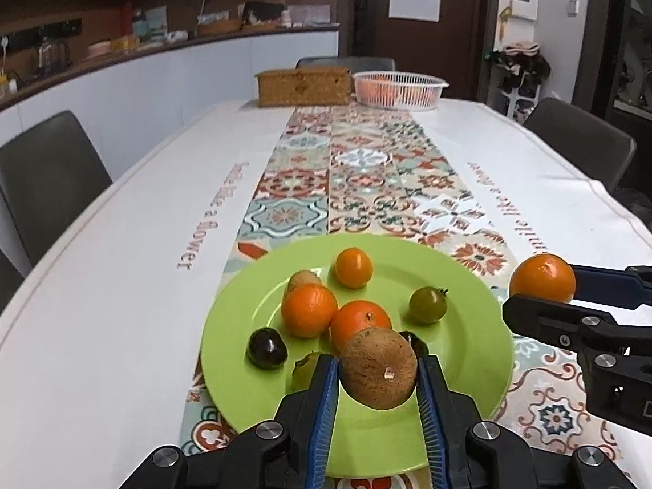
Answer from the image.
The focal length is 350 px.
If I'm facing the camera, should I look to my right or left of the dark plum to find the green tomato at (428, 305)?
Left
Would 'it's to the right of the dark plum' be a correct hint for locating the green tomato at (428, 305) in this photo?
Yes
